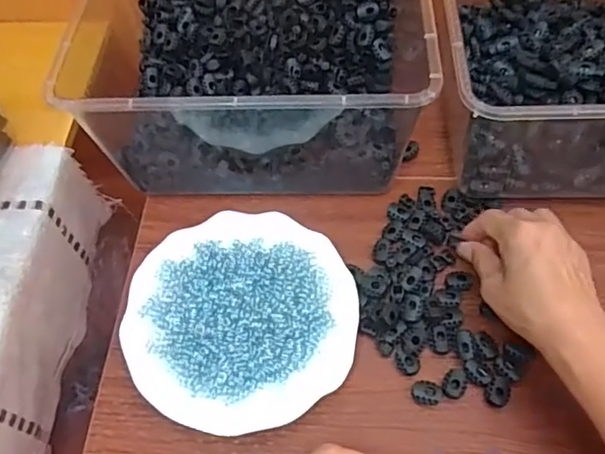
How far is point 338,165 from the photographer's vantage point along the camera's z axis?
471mm

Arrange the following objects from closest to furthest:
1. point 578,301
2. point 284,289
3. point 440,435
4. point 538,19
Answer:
point 578,301 < point 440,435 < point 284,289 < point 538,19

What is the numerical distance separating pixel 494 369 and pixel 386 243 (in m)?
0.135

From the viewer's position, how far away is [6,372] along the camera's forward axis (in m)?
0.487

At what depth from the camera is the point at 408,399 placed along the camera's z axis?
1.368 feet

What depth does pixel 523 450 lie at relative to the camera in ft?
1.254

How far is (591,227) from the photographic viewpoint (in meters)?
0.473

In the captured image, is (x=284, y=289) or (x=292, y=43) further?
(x=292, y=43)

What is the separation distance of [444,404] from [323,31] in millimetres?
365

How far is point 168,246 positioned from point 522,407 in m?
0.308

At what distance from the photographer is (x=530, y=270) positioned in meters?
0.376

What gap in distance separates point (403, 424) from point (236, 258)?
0.607 feet

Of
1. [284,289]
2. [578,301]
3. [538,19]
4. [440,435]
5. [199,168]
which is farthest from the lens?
[538,19]

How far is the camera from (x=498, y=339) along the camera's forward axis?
0.430 m

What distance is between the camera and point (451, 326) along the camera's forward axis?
0.433 meters

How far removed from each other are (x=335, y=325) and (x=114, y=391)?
0.184 m

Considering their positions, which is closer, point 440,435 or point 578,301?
point 578,301

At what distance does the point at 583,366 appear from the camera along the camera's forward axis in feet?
1.134

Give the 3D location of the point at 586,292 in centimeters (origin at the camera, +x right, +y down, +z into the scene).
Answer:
(19.3, 4.5, 36.7)

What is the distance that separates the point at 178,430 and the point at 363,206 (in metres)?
0.250

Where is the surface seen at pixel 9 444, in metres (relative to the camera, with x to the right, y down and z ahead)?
(-0.267, 0.198, 0.489)

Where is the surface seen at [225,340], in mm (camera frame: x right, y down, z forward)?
(-60, 88, 418)
